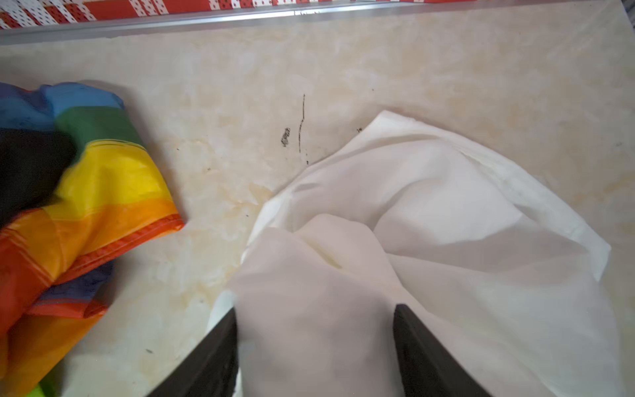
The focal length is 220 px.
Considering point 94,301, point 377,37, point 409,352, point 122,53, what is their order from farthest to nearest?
point 122,53 > point 377,37 > point 94,301 > point 409,352

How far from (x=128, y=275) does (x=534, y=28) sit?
0.492 m

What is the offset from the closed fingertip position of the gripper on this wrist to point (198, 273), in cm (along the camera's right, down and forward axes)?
(-11.3, 1.9, 11.3)

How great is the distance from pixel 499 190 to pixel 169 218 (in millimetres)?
287

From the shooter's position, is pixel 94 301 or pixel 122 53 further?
pixel 122 53

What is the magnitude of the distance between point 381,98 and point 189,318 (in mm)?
273

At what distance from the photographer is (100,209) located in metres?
0.187

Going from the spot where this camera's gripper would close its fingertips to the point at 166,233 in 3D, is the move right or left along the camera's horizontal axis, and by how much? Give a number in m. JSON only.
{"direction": "left", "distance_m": 0.147}

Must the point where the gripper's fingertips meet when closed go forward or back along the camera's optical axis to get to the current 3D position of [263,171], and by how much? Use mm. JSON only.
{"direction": "forward", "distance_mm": 133}

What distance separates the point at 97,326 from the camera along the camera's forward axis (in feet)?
0.660

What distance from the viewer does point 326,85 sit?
0.248m

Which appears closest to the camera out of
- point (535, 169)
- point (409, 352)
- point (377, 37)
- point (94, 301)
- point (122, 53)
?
point (409, 352)

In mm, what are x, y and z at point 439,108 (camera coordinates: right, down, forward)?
(123, -83, 232)

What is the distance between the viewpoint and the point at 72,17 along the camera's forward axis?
331mm

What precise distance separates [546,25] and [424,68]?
0.149m

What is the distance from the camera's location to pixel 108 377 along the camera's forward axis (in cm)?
19.1

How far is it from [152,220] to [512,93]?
1.225 feet

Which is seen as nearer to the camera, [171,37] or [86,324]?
[86,324]

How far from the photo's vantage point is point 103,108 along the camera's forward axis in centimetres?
22.3

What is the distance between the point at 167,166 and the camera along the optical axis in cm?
23.6

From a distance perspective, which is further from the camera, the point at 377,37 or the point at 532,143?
the point at 377,37

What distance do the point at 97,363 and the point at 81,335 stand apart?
27 mm

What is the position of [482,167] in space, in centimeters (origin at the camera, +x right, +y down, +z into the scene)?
(14.2, -2.2, 19.6)

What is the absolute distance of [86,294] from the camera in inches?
7.02

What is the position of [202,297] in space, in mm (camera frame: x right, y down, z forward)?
(-107, 88, 201)

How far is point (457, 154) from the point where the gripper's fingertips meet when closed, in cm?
15.8

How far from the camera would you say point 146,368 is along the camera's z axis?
7.49 inches
